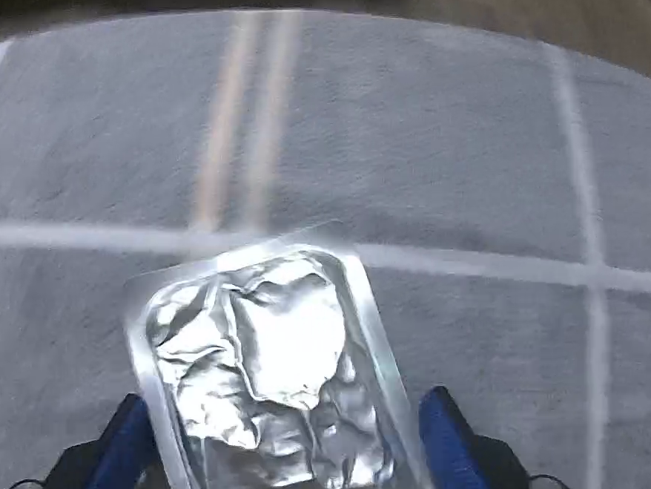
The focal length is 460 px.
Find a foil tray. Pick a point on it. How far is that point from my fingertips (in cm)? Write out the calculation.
Where the fingertips would meet: pixel (289, 403), depth ≈ 13.1 cm
Foil tray: pixel (261, 355), depth ≈ 11.8 cm
Ahead = object depth - fingertip depth = 11.8 - 13.1 = -1.3 cm
Right of the fingertips ≈ -0.7 cm
Down from the fingertips ≈ -1.6 cm
Straight-line distance = √(ahead² + right² + down²) = √((-1.3)² + (-0.7)² + (-1.6)²) = 2.2 cm
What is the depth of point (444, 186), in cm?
13.8
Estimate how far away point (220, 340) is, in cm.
11.9
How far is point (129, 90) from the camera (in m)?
0.15
